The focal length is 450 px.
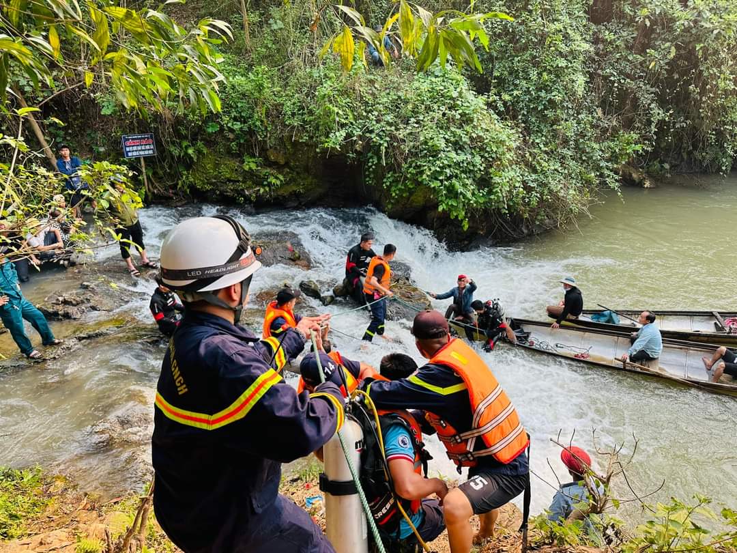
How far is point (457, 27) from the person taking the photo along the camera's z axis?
1840 mm

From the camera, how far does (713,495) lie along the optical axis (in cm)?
558

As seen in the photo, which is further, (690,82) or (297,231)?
(690,82)

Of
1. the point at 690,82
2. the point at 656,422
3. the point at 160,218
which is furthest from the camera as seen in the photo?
the point at 690,82

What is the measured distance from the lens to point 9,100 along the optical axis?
32.0ft

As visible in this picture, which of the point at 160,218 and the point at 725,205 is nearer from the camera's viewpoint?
the point at 160,218

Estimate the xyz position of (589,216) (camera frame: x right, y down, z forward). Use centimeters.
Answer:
(751, -203, 1524)

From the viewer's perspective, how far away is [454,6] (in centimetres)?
1580

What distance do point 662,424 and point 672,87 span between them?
14.9m

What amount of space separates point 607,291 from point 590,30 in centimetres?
987

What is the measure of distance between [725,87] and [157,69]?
63.3 feet

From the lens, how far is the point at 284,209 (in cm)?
1322

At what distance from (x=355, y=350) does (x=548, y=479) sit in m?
3.75

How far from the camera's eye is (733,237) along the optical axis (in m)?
13.8

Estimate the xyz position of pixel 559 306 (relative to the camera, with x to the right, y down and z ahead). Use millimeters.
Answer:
(4042, 641, 9484)

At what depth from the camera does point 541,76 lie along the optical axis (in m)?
13.6

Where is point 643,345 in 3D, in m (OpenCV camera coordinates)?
(4.61, 1.16, 7.53)

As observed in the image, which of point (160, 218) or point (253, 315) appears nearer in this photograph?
point (253, 315)

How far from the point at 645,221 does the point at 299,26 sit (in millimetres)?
12890

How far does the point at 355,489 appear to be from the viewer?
7.32 feet

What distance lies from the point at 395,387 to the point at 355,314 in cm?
701

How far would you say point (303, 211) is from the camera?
13.3 m

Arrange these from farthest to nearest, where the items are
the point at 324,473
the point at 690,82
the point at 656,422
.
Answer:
1. the point at 690,82
2. the point at 656,422
3. the point at 324,473
